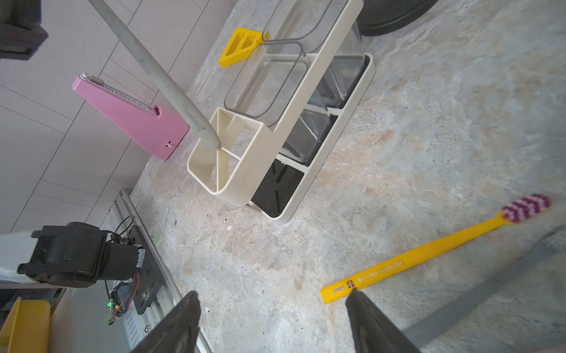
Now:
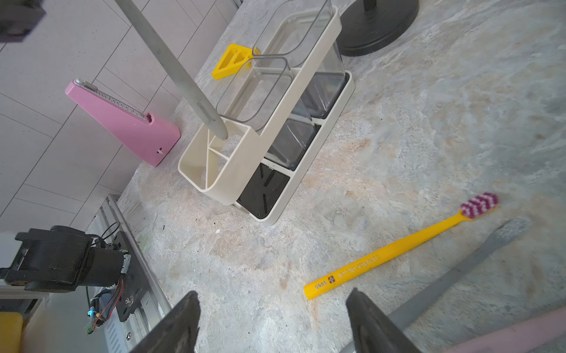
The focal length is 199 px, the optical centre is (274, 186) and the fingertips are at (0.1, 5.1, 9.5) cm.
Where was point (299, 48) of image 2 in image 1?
[315, 31]
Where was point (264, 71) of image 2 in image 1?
[275, 58]
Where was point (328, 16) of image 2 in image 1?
out of view
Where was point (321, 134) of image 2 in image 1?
[338, 126]
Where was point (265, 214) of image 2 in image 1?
[278, 212]
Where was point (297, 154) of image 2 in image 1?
[311, 148]
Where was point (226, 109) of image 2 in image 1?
[235, 101]
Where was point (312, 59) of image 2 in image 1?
[330, 43]
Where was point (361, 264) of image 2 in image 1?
[383, 269]
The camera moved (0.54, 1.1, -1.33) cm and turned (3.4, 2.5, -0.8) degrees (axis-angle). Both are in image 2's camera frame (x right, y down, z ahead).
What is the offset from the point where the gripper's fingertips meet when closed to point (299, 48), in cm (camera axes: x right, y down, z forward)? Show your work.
Match in image 1: (315, 31)
Lens distortion: small
Corrected for the turn = (315, 31) rotated by (-3.4, -2.5, 0.8) degrees = (306, 51)
Parallax in x = 306 - 299 = 7 px, too small to triangulate
Depth by eye ≈ 19.8 cm
Right of the camera ≈ 2.5 cm
Down from the camera ≈ -13.0 cm
From the fingertips = (right, down, depth) - fingertips = (2.5, -13.0, 19.8) - (0.1, 5.1, 9.5) = (2.4, -18.1, 10.3) cm
Would the fingertips close on that exact spot? no
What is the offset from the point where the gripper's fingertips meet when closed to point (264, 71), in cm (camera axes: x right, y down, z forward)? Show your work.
Match in image 1: (275, 58)
Lens distortion: small
Corrected for the turn = (275, 58) rotated by (-3.4, -2.5, 0.8) degrees = (268, 74)
Parallax in x = 268 - 264 = 4 px, too small to triangulate
Depth by eye ≈ 23.5 cm
Right of the camera ≈ -1.2 cm
Down from the camera ≈ -12.7 cm
From the fingertips = (right, down, depth) - fingertips = (-1.2, -12.7, 23.5) - (0.1, 5.1, 9.5) = (-1.3, -17.8, 14.0) cm
Would the fingertips close on that exact spot? no
